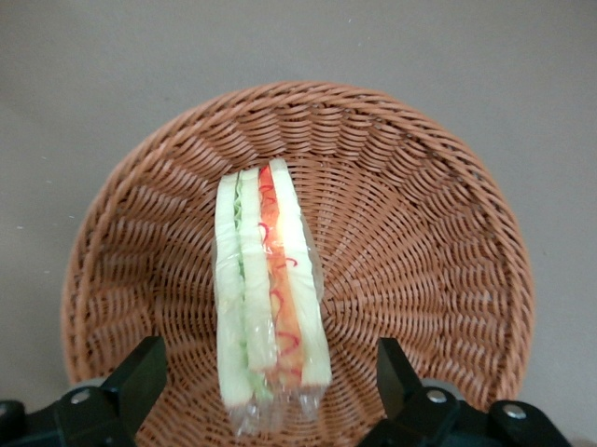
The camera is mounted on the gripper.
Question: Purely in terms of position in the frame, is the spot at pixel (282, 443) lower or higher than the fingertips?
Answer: The spot at pixel (282, 443) is lower in the frame.

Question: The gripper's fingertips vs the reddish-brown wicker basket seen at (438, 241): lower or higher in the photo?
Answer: In the photo, the gripper's fingertips appear lower than the reddish-brown wicker basket seen at (438, 241).

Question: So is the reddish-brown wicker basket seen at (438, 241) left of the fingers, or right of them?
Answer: The answer is right.

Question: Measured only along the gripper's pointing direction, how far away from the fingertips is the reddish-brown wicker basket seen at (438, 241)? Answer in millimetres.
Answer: Looks like 111 millimetres.

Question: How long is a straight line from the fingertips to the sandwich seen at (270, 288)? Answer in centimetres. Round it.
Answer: I'd put it at 3 centimetres.

